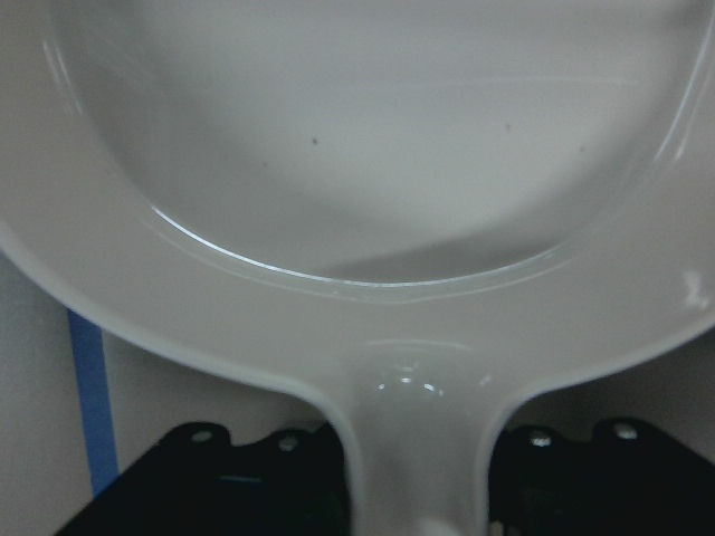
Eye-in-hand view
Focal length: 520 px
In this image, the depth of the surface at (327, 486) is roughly 3.9in.
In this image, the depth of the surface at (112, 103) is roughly 6.2in.
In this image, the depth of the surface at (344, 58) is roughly 6.3in.
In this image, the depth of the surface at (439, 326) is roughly 6.0in.
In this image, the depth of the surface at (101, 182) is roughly 6.0in.
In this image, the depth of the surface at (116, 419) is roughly 6.9in.
